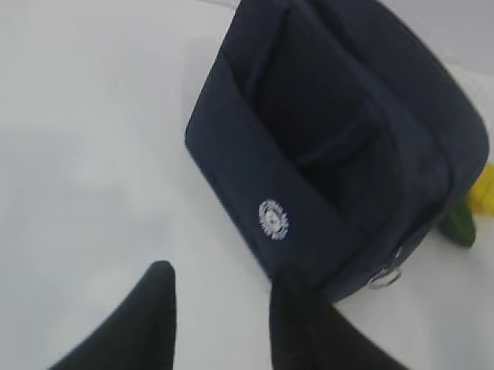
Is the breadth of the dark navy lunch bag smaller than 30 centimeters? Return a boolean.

true

